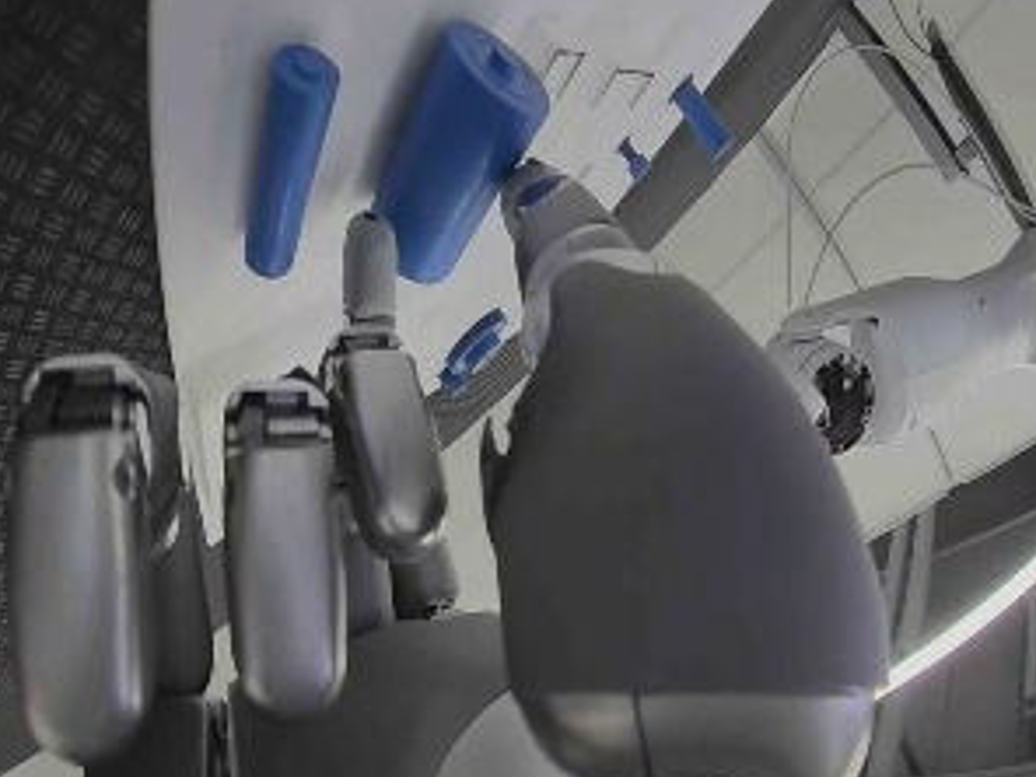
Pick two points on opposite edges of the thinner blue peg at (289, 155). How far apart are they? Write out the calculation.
Real size ≈ 4.7 cm
Edges: (267, 278), (309, 48)
Size in pixels = √((309 - 267)² + (278 - 48)²) = 234 px
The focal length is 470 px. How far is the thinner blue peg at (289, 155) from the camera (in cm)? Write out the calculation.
Distance from the camera = focal length × real size / size in pixels = 470 × 4.7 / 234 = 9.4 cm
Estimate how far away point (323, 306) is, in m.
0.18
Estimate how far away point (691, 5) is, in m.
0.20
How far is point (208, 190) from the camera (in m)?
0.10
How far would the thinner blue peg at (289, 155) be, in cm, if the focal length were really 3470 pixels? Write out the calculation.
Distance from the camera = focal length × real size / size in pixels = 3470 × 4.7 / 234 = 69.7 cm
